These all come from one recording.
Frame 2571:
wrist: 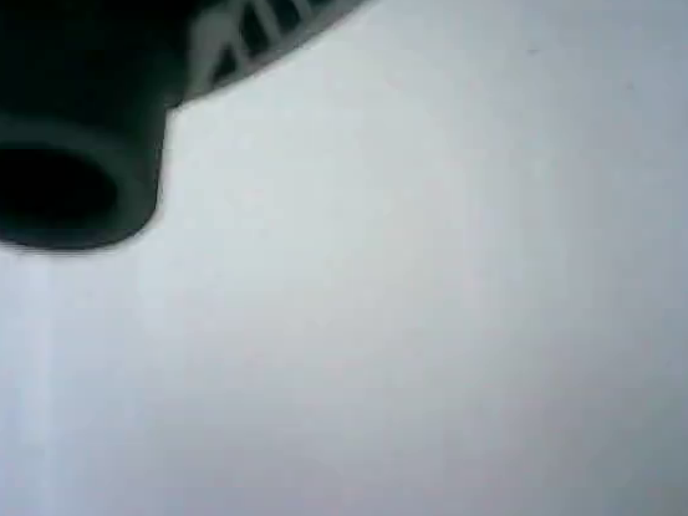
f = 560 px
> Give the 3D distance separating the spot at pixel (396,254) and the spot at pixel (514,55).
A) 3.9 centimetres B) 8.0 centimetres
B
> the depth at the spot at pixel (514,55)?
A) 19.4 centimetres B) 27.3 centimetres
A
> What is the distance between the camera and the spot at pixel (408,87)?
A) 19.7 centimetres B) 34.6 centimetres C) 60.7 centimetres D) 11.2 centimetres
A
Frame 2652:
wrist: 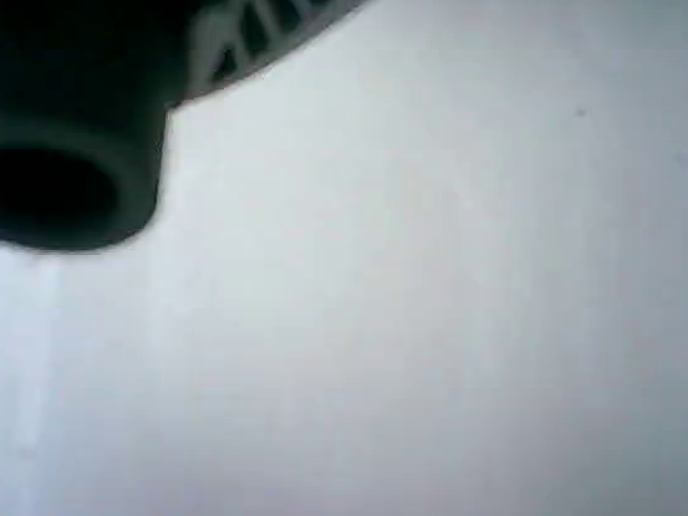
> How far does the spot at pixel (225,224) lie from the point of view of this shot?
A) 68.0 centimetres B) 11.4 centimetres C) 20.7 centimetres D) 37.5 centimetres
C
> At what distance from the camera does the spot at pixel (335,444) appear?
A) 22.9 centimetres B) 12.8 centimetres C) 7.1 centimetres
A
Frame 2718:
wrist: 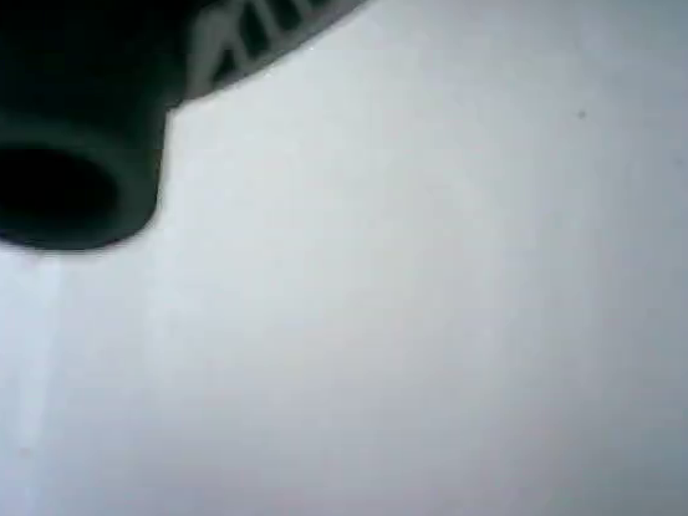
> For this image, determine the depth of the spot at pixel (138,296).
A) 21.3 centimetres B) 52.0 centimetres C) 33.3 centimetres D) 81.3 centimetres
A
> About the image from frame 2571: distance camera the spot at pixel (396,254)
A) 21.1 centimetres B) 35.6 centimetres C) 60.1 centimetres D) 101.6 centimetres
A
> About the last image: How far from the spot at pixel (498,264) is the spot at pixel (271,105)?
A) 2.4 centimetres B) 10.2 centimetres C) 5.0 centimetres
B
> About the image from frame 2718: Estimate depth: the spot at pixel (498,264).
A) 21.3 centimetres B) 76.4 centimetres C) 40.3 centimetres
A
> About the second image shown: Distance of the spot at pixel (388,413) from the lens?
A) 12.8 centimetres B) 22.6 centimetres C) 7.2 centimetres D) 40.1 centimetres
B
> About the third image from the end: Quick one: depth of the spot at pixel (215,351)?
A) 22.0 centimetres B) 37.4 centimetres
A
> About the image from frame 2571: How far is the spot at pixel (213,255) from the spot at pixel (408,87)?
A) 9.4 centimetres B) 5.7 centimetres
A
